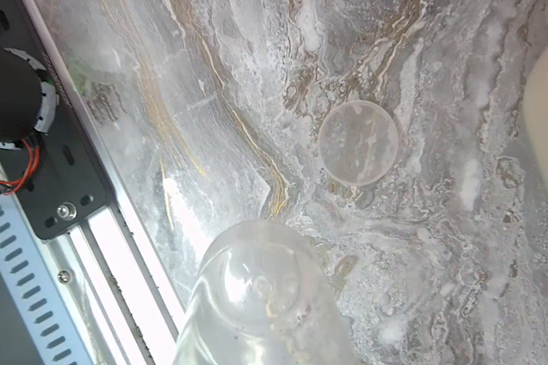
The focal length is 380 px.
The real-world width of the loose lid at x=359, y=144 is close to 5.6 cm.
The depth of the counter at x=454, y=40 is 25.9 cm.
